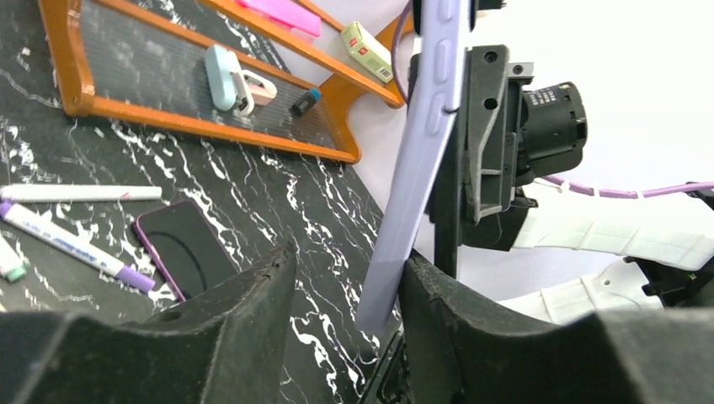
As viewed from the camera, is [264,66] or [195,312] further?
[264,66]

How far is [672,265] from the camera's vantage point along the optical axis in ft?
1.157

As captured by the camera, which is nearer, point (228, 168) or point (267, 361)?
point (267, 361)

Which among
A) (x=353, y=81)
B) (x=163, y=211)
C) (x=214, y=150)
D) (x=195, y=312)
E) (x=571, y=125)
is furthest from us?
(x=353, y=81)

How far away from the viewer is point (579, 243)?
35.1 cm

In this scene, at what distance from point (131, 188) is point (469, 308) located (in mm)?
360

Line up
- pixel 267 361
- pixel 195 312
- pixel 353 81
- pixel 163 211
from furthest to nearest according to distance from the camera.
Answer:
pixel 353 81 > pixel 163 211 > pixel 267 361 > pixel 195 312

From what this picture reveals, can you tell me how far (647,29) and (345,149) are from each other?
1.715 feet

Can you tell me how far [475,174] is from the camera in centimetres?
17.2

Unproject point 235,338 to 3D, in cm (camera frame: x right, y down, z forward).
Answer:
(-2.3, 2.6, 7.2)

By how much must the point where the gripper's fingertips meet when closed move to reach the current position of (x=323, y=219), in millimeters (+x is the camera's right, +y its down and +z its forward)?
(-41, 4, 438)

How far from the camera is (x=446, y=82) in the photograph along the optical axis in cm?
10.5

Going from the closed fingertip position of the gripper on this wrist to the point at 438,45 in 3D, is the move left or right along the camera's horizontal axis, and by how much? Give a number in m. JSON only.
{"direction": "right", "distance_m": 0.027}

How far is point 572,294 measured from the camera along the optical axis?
0.435 metres

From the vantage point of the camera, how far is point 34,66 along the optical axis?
1.117 ft

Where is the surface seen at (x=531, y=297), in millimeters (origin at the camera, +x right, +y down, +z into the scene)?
(234, 119, 466)

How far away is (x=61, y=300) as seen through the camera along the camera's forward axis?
268 mm

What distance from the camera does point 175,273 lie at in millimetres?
344

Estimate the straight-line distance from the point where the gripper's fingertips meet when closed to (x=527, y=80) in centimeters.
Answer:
17.3

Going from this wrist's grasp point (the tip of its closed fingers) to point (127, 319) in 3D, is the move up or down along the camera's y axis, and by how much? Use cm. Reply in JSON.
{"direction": "down", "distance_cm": 7.6}

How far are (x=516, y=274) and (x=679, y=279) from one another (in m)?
0.383

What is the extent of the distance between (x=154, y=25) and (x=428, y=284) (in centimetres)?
53.5

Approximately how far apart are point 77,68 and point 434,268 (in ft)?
1.248

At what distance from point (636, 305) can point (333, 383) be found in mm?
350

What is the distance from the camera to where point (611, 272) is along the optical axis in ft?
1.361

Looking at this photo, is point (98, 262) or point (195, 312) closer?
point (195, 312)

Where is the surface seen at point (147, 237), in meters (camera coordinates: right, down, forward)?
(-0.189, 0.030, 0.338)
